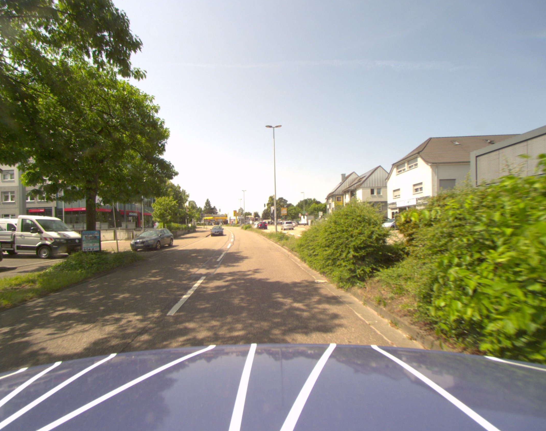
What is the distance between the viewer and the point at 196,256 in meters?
12.8

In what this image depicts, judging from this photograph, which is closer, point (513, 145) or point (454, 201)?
point (454, 201)

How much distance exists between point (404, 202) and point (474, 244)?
36.6 metres

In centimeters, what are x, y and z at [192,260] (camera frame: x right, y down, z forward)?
(-396, 221, 1097)

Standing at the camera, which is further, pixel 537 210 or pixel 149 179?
pixel 149 179

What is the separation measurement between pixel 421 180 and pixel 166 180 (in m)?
31.0

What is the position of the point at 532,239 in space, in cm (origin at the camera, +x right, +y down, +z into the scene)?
(197, 19, 197)

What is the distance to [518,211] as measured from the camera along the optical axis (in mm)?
2130

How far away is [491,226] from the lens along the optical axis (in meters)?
2.37

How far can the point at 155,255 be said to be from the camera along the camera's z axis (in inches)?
514

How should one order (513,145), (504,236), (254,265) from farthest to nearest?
(513,145) → (254,265) → (504,236)

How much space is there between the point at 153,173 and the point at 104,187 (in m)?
2.84

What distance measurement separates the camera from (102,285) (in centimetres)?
663

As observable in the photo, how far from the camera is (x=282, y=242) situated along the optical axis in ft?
54.9

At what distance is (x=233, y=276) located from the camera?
293 inches

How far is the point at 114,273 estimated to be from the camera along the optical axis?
8119 mm

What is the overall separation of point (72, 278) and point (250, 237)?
61.4 feet

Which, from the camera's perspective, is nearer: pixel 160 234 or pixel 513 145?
pixel 160 234

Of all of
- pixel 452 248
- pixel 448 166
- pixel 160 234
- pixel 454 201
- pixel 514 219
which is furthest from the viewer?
pixel 448 166

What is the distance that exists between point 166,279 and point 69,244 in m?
9.00

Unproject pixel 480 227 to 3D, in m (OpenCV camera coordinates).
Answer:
(1.99, 0.12, 2.45)

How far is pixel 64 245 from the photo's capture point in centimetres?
1156

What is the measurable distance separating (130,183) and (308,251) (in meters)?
10.3
